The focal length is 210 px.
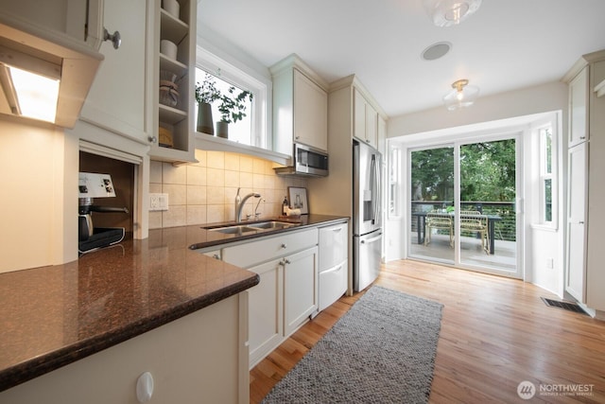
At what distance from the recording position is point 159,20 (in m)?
1.16

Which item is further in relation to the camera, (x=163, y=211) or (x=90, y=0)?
(x=163, y=211)

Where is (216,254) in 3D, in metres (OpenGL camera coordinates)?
(-0.46, -0.28, -1.14)

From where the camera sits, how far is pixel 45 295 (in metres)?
0.49

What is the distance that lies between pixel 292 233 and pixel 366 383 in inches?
39.9

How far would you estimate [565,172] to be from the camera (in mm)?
2266

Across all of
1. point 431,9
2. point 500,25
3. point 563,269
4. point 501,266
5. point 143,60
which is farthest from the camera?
point 501,266

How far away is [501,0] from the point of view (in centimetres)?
143

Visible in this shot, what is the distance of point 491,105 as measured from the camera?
272cm

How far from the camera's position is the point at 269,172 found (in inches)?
89.9

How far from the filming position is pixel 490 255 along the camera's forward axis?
10.7 feet

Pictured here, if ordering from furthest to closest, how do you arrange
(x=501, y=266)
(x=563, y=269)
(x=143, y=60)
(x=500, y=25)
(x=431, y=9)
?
(x=501, y=266) → (x=563, y=269) → (x=500, y=25) → (x=431, y=9) → (x=143, y=60)

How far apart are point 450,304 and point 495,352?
71 cm

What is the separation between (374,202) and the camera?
270 cm

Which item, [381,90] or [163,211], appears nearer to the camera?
[163,211]

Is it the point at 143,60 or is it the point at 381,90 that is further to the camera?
the point at 381,90

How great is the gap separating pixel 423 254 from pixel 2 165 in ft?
14.6

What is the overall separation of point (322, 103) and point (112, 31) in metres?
2.02

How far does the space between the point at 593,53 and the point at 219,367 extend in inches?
144

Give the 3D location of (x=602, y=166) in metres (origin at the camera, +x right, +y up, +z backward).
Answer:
(2.67, 0.31, -1.90)

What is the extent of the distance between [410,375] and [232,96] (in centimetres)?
254

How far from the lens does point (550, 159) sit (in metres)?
2.56

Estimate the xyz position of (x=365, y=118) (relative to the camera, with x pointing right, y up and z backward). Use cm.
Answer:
(80, 106, -271)
